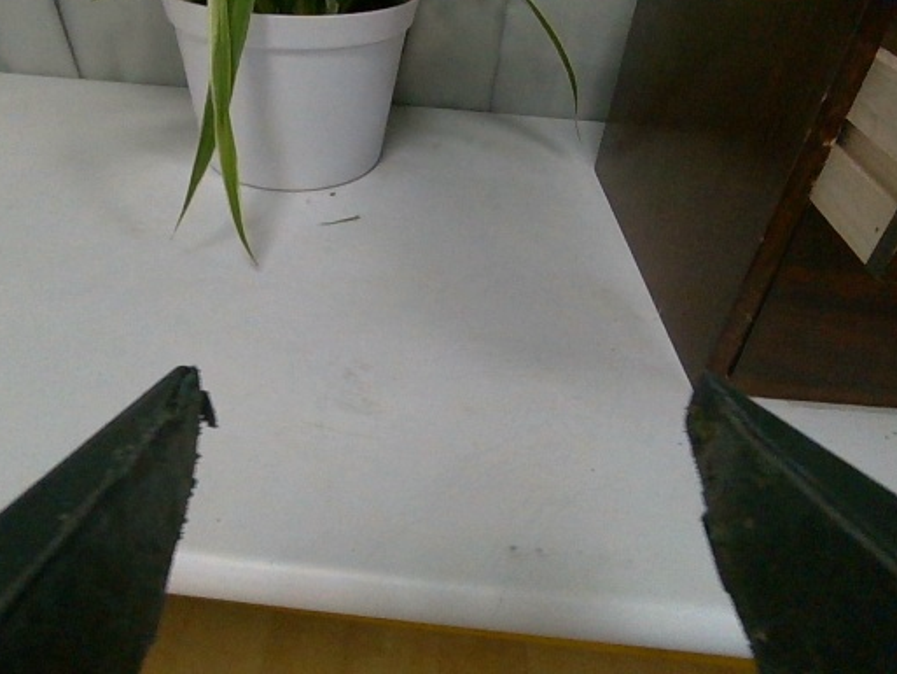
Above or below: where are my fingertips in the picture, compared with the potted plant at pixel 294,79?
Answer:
below
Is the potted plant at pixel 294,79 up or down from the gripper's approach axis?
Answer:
down
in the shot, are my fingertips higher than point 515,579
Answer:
yes
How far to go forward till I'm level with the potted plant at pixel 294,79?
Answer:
36.9 cm
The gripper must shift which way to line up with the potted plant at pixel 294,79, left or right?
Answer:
left
